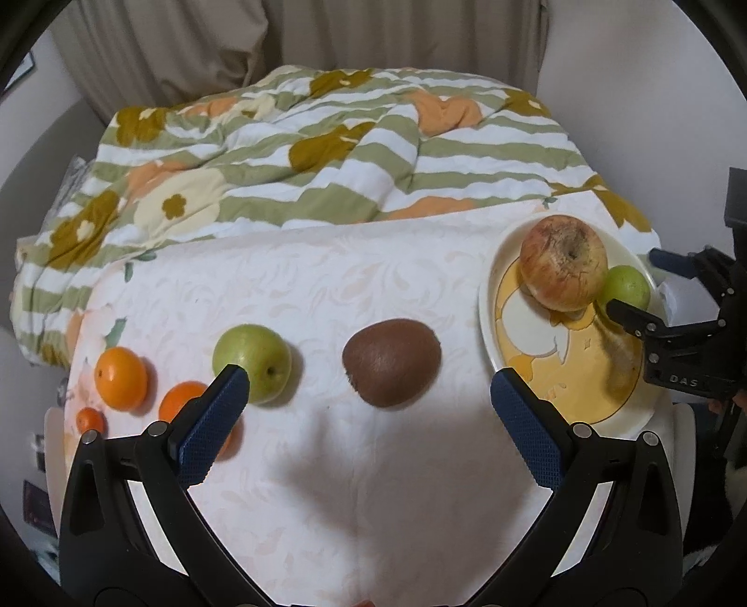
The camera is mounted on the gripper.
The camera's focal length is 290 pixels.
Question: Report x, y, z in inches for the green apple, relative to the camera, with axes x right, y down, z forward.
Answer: [-2.8, 1.8, 6.2]

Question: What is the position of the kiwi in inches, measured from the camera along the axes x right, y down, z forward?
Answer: [0.4, 1.7, 6.4]

